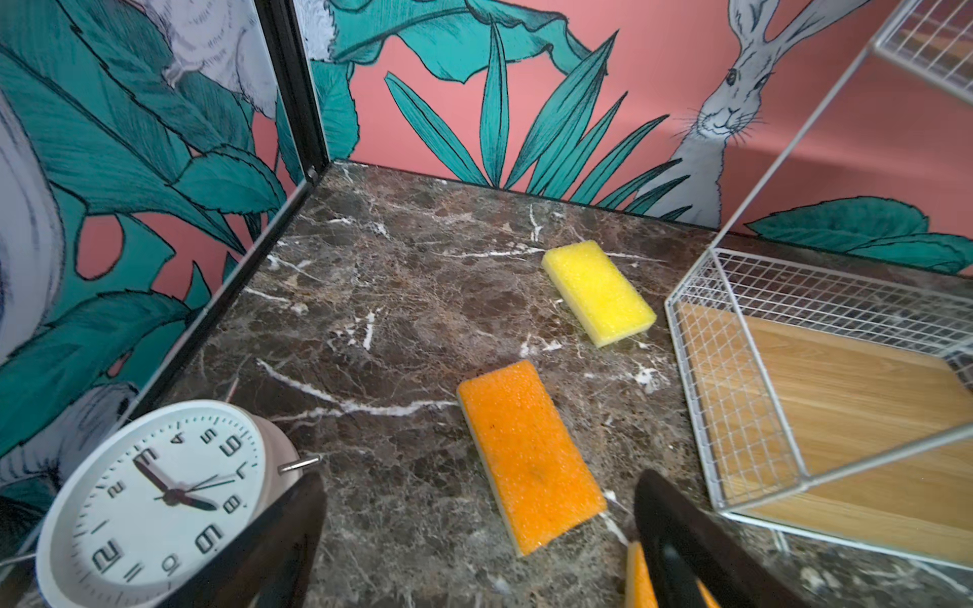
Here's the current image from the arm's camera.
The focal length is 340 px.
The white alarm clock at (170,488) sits 19 cm from the camera.
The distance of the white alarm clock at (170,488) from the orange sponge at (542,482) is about 23 cm.
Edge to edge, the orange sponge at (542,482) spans 7 cm.
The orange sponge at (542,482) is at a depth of 24 cm.
